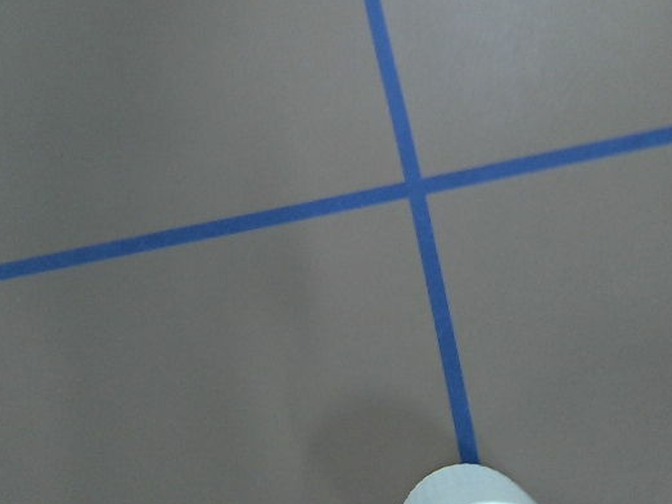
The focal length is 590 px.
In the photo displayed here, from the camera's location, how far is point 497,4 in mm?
355

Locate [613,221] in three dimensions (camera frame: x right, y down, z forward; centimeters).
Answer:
(15.6, -1.7, 33.0)

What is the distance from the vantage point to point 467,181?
0.341 m

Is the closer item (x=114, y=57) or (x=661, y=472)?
(x=661, y=472)

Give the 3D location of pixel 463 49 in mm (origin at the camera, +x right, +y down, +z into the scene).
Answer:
(76, -121, 353)

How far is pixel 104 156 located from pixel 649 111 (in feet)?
1.060

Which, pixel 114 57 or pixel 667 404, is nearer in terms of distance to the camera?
pixel 667 404

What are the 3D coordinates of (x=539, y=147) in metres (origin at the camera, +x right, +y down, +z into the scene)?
(0.117, -0.061, 0.340)

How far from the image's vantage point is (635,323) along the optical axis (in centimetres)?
32.0

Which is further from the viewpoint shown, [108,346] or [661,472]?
[108,346]

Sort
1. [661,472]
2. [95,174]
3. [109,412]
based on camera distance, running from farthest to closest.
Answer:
[95,174] > [109,412] > [661,472]

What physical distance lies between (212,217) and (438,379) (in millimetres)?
160

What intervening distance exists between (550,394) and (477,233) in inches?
3.79

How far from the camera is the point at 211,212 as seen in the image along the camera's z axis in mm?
354

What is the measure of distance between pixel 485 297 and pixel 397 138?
10.6cm

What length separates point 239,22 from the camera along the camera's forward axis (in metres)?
0.370

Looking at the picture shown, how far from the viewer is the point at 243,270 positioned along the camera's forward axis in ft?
1.138

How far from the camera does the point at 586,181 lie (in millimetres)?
334

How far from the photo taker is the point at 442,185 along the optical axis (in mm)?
342

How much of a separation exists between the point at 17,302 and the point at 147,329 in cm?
8.2

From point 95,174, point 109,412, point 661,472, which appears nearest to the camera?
point 661,472

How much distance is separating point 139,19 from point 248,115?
0.096m

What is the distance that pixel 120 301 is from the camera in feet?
1.154
